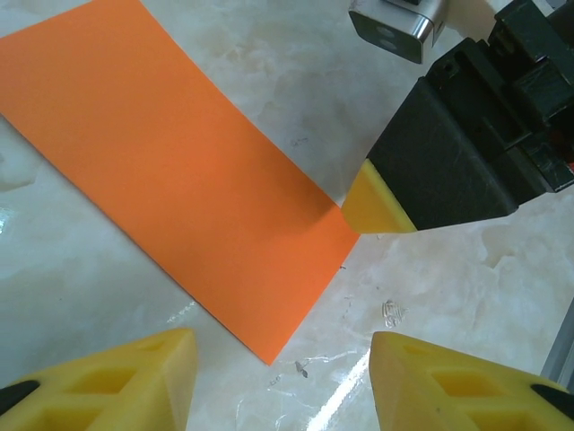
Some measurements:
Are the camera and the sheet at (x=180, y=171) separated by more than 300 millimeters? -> No.
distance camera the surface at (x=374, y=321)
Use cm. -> Roughly 19.6 centimeters.
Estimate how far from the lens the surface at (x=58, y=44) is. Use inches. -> Roughly 7.1 inches.
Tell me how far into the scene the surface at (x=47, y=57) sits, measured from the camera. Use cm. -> 17.5 centimeters from the camera.
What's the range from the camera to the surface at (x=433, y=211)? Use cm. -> Estimated at 12.7 centimeters.
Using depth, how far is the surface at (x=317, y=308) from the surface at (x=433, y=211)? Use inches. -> ~3.4 inches
